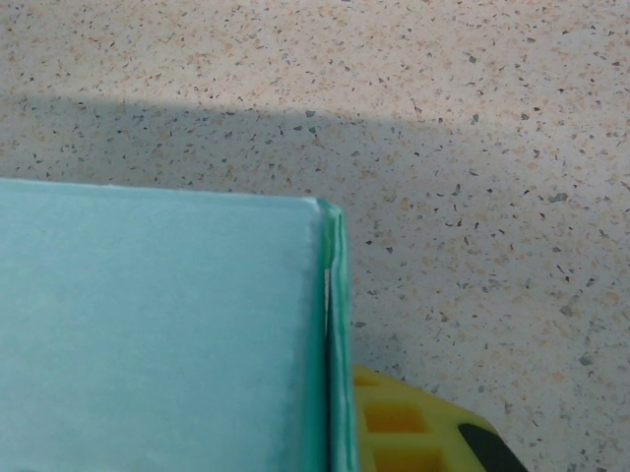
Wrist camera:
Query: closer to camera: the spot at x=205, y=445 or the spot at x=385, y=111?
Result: the spot at x=205, y=445
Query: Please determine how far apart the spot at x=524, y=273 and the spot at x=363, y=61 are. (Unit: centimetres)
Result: around 11.8 centimetres
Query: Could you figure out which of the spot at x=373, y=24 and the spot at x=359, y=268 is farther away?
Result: the spot at x=373, y=24
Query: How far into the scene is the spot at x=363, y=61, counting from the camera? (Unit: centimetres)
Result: around 18.1 centimetres
